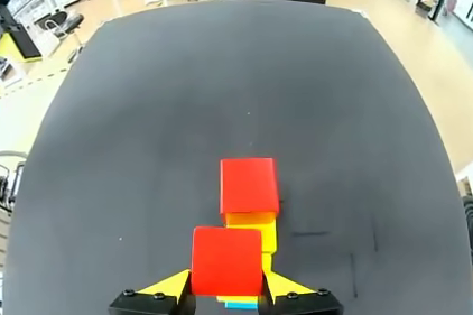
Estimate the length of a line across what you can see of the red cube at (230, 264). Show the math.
Physical span ≈ 2.9 cm
Edges: (192, 262), (261, 266)
Span in the image = √((261 - 192)² + (266 - 262)²) = 69 px
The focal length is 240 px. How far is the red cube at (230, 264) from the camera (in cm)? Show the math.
Depth = focal length × physical span / span in the image = 240 × 2.9 / 69 = 10.1 cm
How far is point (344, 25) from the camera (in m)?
0.376
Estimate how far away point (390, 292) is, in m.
0.194
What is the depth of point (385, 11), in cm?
169.4
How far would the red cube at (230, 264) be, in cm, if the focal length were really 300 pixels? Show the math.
Depth = focal length × physical span / span in the image = 300 × 2.9 / 69 = 12.6 cm
